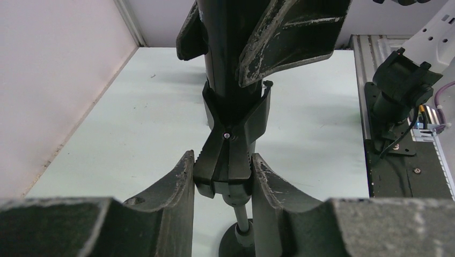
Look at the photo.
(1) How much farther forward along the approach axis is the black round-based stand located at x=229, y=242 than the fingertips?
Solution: 0.021 m
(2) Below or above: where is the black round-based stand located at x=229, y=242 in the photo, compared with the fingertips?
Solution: below
